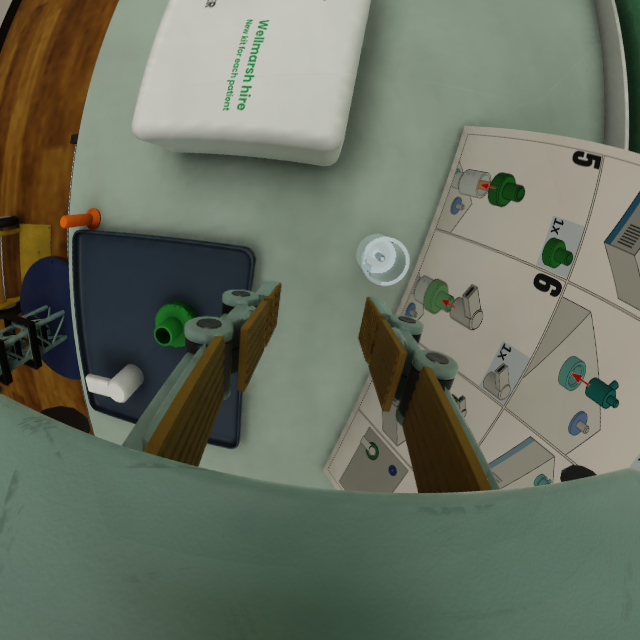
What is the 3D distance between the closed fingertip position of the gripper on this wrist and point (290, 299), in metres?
0.11

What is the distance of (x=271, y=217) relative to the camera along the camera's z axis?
27.7 centimetres

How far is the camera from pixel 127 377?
30.3cm

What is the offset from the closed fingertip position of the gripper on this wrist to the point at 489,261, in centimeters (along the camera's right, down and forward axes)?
(13.3, -4.7, 2.0)

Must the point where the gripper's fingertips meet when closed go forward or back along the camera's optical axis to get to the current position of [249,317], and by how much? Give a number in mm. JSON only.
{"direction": "back", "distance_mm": 57}

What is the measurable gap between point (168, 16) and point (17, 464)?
0.28 m

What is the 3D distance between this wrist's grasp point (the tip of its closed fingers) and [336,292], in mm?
105

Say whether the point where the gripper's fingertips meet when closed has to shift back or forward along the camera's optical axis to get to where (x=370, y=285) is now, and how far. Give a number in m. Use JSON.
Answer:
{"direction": "forward", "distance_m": 0.097}

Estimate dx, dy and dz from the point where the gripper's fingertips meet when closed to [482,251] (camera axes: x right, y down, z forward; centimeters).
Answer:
(13.0, -5.6, 2.5)

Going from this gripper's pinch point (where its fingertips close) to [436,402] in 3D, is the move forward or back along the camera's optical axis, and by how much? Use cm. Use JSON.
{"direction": "back", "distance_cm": 10.0}

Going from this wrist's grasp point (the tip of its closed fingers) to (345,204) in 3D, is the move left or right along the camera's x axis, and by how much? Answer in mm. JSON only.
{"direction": "right", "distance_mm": 23}

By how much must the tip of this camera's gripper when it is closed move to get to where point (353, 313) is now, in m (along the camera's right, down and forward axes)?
(0.032, -0.008, 0.106)

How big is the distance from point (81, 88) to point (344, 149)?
146.7cm

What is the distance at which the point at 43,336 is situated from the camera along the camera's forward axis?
782 millimetres

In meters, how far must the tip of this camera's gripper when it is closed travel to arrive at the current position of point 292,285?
0.11

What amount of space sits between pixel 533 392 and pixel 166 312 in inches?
12.70

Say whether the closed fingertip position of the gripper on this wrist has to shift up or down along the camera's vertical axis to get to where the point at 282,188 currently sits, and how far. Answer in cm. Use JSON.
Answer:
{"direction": "up", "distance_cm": 12.1}

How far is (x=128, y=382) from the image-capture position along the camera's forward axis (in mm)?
300

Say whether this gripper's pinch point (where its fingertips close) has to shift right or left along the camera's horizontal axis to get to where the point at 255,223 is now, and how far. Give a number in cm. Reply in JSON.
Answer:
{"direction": "left", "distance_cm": 6.0}

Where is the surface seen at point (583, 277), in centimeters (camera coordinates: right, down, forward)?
(17.4, -2.8, 15.6)
